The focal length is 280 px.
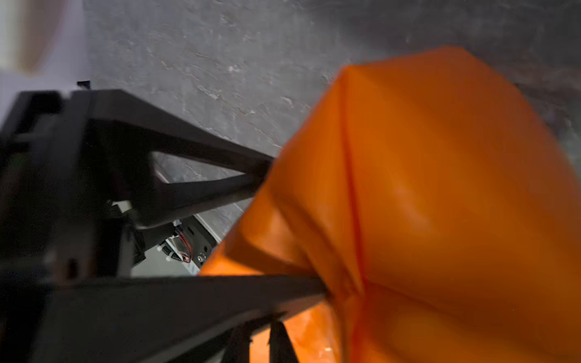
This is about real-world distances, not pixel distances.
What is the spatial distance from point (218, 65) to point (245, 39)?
4.4 centimetres

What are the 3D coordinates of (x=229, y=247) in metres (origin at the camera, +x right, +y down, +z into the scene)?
(-0.026, 0.026, 0.114)

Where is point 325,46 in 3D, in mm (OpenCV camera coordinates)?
(24, -91, 203)

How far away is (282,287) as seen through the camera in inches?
3.38

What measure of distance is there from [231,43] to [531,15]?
20.3 cm

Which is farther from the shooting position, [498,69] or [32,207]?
[498,69]

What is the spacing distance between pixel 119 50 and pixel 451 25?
0.398m

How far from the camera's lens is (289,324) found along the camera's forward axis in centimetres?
11.0

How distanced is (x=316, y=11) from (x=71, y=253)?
20.0 cm

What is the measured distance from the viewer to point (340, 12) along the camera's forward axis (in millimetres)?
190

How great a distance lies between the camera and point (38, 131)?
86 mm

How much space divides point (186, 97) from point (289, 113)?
0.147m

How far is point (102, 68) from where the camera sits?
0.410m

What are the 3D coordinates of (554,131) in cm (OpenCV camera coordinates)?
(13.0, -2.3, 15.4)

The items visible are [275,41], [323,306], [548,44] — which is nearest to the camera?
[323,306]

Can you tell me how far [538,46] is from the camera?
0.482 feet

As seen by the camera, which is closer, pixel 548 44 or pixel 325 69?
pixel 548 44

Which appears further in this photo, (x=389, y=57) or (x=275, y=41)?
(x=275, y=41)

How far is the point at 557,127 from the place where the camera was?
0.502 feet

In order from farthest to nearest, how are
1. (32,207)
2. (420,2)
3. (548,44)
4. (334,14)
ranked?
(334,14), (420,2), (548,44), (32,207)

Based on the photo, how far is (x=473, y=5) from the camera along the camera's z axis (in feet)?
0.505

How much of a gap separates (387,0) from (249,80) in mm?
125

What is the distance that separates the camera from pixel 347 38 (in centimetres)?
19.3
